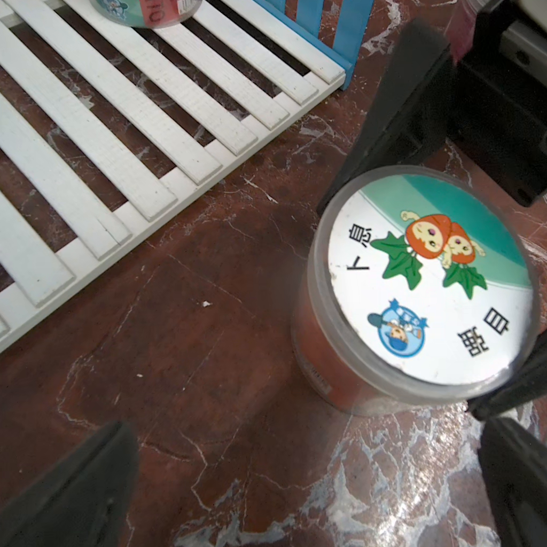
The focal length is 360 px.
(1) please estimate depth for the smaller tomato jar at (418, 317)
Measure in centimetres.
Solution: 11.8
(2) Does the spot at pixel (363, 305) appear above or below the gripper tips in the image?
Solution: above
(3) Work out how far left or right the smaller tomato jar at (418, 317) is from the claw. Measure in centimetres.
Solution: 3.7 to the right
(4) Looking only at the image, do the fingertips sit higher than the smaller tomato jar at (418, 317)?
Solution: no
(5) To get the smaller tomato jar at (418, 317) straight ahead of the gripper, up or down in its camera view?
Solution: up
